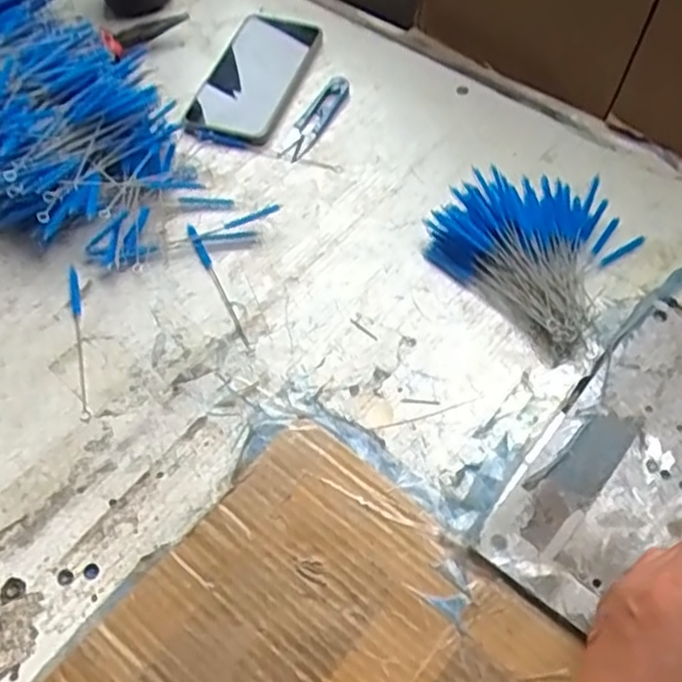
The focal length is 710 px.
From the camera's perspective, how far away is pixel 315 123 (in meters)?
0.620

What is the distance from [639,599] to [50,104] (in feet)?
1.698

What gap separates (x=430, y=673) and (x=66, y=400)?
0.933 feet

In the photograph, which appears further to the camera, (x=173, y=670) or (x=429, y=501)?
(x=429, y=501)

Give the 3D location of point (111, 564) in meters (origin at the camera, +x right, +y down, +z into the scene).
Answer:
(-0.133, 0.130, 0.413)

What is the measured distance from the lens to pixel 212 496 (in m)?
0.432

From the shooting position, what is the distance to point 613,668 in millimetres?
308

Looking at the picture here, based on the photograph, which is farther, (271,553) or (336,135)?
(336,135)

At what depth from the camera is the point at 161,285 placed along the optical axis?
1.718 feet

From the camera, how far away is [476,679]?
37.0 centimetres

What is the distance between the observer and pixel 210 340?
498mm

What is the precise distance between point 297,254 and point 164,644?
283 millimetres

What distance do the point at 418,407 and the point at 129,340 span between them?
0.679 ft

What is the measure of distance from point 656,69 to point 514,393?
1.049ft

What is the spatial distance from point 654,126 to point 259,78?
27.57 inches

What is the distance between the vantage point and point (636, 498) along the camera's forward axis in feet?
1.355

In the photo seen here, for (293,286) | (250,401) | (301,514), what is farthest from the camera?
(293,286)

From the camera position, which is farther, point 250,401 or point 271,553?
point 250,401

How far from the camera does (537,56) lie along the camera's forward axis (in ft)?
2.109

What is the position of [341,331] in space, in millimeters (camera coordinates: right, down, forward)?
(0, -7, 499)

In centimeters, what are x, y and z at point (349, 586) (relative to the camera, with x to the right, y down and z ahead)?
(0.5, 13.7, 39.7)

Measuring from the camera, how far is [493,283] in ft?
1.670

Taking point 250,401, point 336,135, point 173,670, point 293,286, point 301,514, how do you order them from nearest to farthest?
point 173,670
point 301,514
point 250,401
point 293,286
point 336,135
